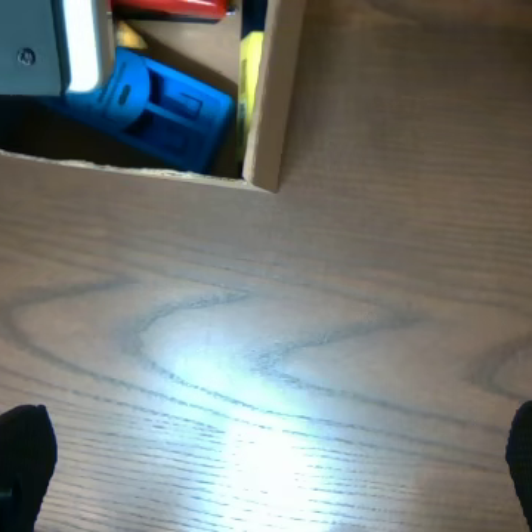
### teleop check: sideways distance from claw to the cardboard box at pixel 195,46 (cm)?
Around 5.4 centimeters left.

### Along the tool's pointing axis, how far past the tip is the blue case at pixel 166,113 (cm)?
22.7 centimeters forward.

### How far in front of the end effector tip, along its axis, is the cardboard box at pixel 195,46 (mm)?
Looks like 264 millimeters.

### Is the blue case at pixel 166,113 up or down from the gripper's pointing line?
You'd move up.

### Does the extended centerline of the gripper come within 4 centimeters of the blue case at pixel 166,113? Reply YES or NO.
NO

